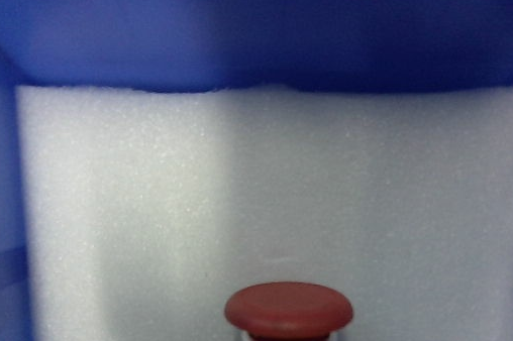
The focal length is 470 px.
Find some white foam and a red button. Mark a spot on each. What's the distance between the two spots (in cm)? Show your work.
White foam: at (172, 203), depth ≈ 15.8 cm
Red button: at (271, 310), depth ≈ 13.4 cm
Offset in the image plane ≈ 4.6 cm
Depth offset = 15.8 − 13.4 = 2.4 cm
Total distance = √(offset in the image plane² + depth offset²) = √(4.6² + 2.4²) = 5.2 cm
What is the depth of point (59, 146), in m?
0.154
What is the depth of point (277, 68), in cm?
14.7
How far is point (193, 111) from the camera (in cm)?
15.4
